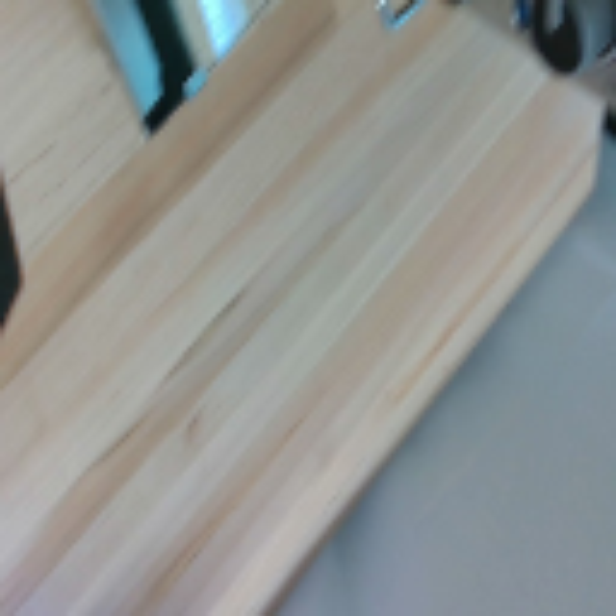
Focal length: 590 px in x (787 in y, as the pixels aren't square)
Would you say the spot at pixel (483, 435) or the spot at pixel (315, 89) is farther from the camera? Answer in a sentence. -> My answer is the spot at pixel (483, 435).
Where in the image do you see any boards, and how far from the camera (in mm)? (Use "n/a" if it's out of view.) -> (291, 339), 441 millimetres
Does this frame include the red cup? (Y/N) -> N.
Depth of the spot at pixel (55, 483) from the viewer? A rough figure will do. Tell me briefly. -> Around 357 millimetres.
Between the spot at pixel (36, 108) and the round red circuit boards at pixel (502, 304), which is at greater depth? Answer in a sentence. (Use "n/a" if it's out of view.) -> n/a
